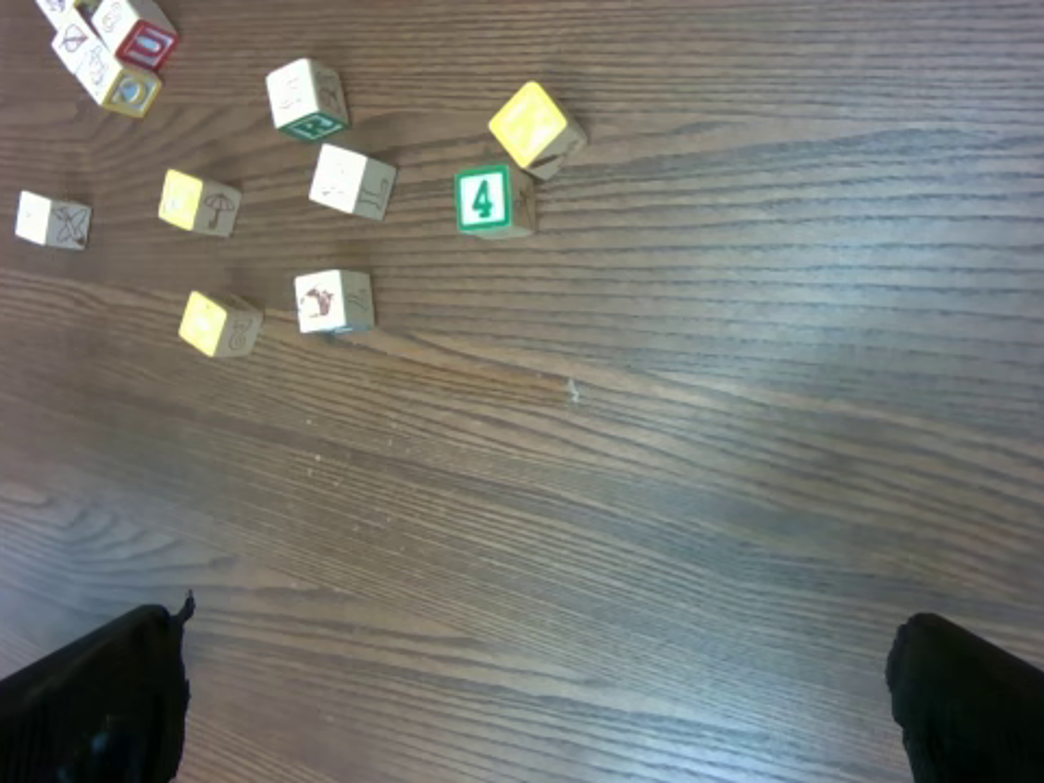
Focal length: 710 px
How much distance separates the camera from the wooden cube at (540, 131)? about 0.324 meters
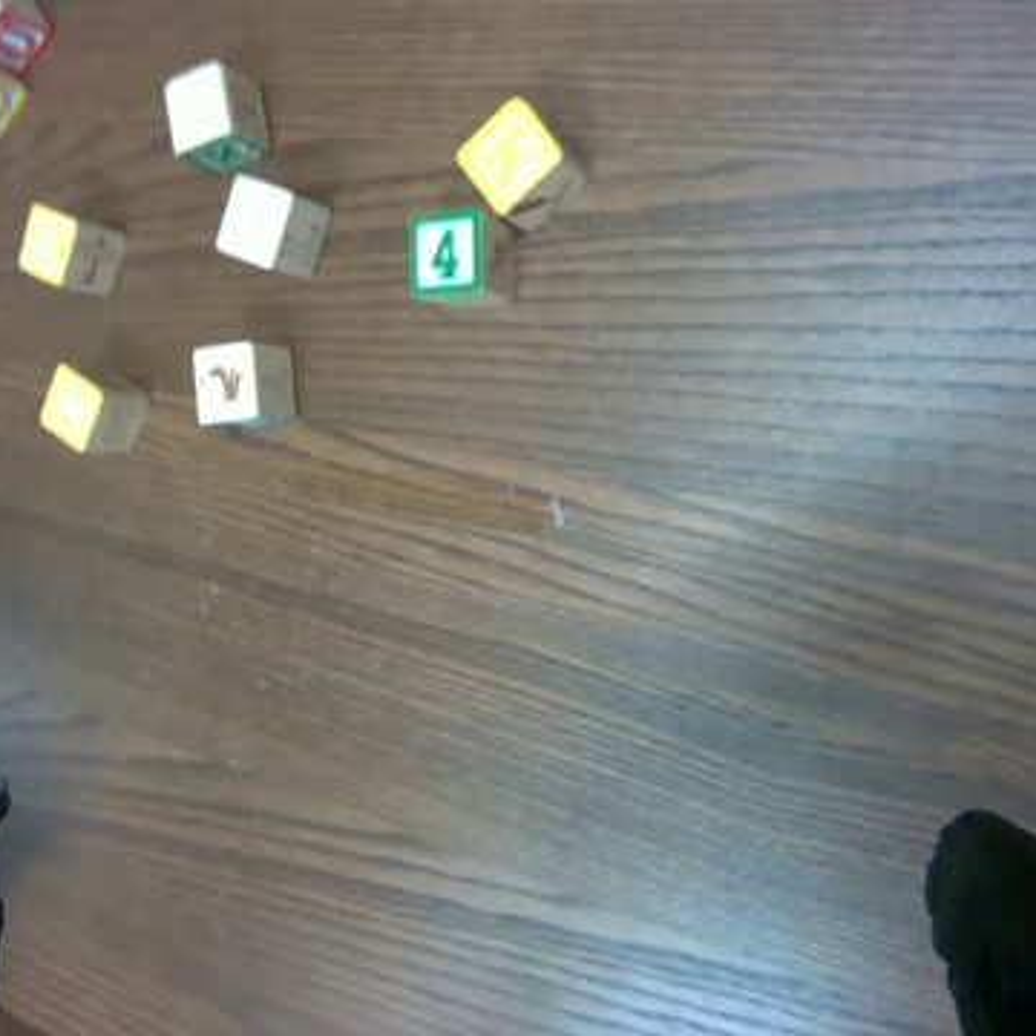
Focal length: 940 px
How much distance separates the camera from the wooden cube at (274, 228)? about 0.369 meters
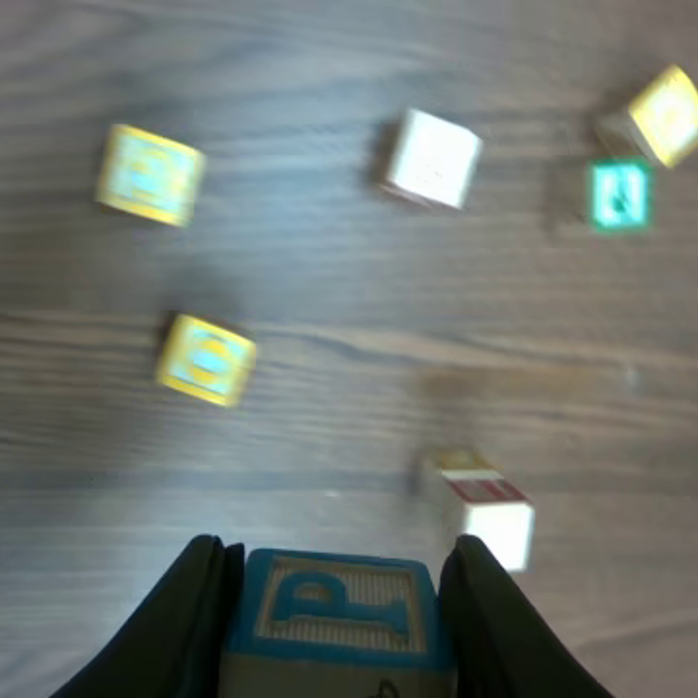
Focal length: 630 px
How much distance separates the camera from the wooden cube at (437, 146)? about 0.256 meters
